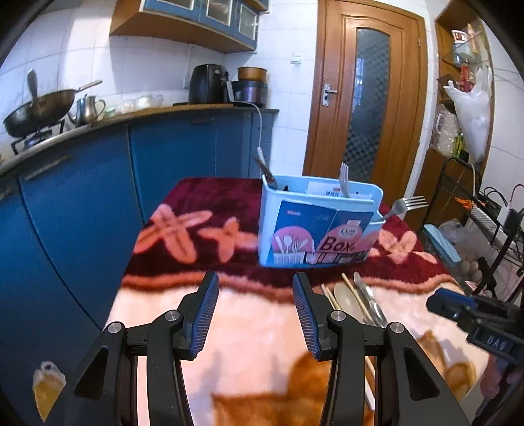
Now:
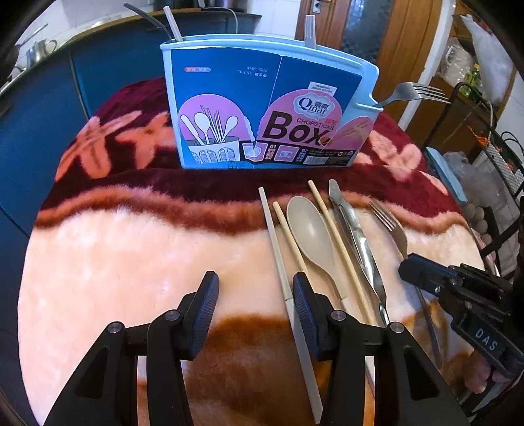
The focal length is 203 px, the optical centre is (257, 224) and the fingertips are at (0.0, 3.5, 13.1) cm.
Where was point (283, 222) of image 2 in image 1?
[332, 298]
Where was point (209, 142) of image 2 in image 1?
[287, 251]
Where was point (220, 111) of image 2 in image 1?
[300, 236]
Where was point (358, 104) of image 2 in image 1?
[371, 223]
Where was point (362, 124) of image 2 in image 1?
[373, 235]
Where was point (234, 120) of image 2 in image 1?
[306, 241]
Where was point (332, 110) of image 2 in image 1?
[357, 232]
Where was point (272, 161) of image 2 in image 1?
[321, 263]
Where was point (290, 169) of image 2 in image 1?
[330, 267]
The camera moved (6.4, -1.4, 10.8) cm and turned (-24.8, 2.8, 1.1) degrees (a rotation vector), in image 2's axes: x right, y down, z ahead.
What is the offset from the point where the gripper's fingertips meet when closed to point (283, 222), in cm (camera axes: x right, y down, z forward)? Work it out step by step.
Same point in image 1: (332, 298)
Lens distortion: too large to triangulate
Depth ≈ 14.2 cm
Right of the camera = (x − centre x) × depth ÷ focal length = (283 − 257) × 14.2 ÷ 203 = 1.8 cm
Down from the camera = (y − centre y) × depth ÷ focal length = (222 − 224) × 14.2 ÷ 203 = -0.1 cm
Offset = (right, down, depth) − fingertips = (1.8, -0.1, 14.2) − (0.0, 3.5, 13.1) = (1.8, -3.6, 1.1) cm
Would closing now pinch that exact spot? no
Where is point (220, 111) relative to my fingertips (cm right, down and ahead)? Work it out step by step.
Same point in image 1: (300, 236)
Lens distortion: noticeable, but triangulation still works here
Corrected for the turn = (300, 236) rotated by (24.8, -2.8, -1.1) degrees = (292, 144)
Parallax in x = 292 − 220 = 72 px
Pixels from centre = 292 − 257 = 35 px
Depth = (focal length × move right − pixels from centre × move ahead) ÷ parallax = (203 × 6.4 − 35 × 10.8) ÷ 72 = (1299.2 − 378) ÷ 72 = 921.2 ÷ 72 = 12.8 cm
Right of the camera ≈ -2.6 cm
Down from the camera ≈ -8.1 cm
Offset = (right, down, depth) − fingertips = (-2.6, -8.1, 12.8) − (0.0, 3.5, 13.1) = (-2.6, -11.6, -0.3) cm
Would closing now pinch that exact spot? no
